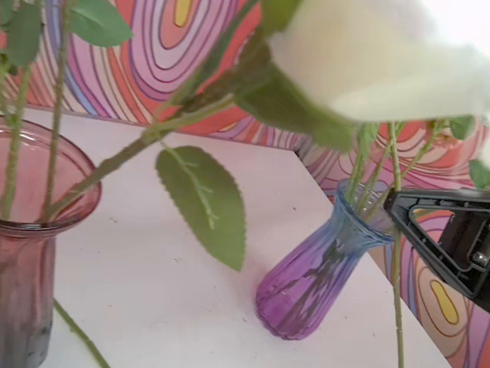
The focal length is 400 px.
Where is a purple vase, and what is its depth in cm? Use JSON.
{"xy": [299, 289], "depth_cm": 55.1}
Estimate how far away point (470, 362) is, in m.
0.813
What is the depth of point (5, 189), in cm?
27.4
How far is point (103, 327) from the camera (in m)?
0.445
